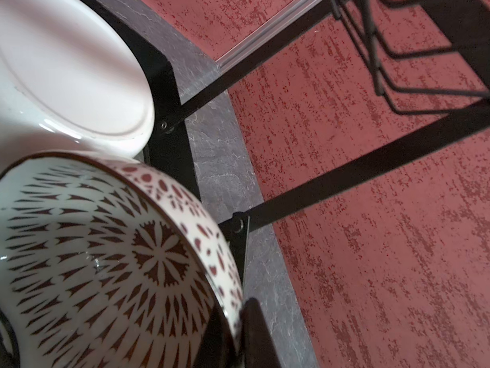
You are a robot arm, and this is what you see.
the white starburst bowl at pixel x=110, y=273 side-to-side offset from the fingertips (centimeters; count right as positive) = -6.0
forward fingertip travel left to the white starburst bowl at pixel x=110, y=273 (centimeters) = 3.6
